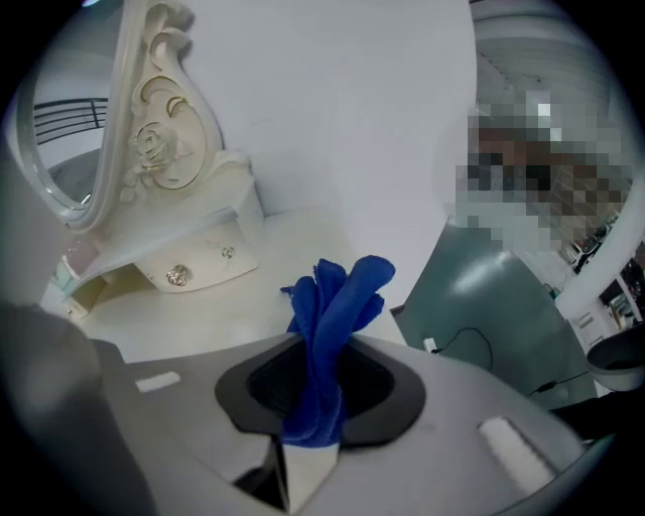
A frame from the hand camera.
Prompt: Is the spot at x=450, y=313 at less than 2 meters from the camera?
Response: yes

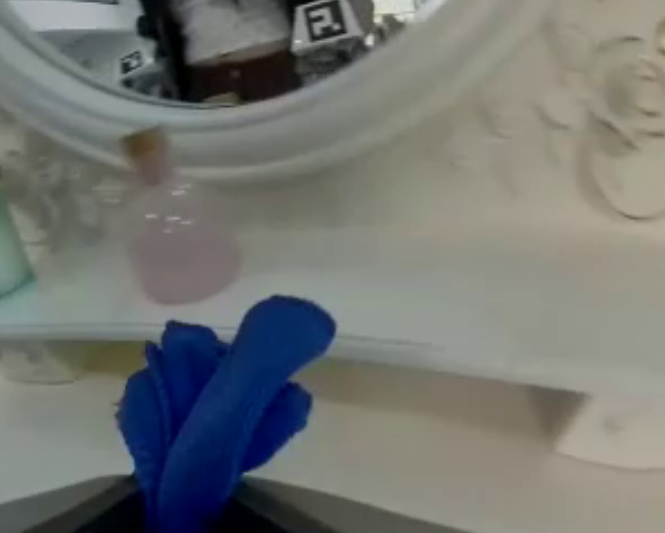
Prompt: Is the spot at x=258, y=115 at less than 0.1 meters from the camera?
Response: no

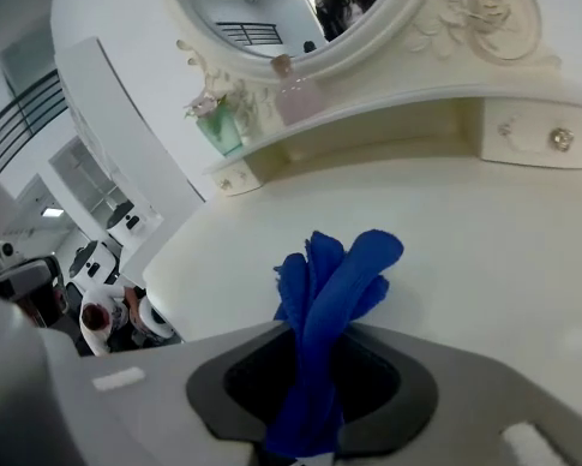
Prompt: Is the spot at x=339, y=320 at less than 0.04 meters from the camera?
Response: no

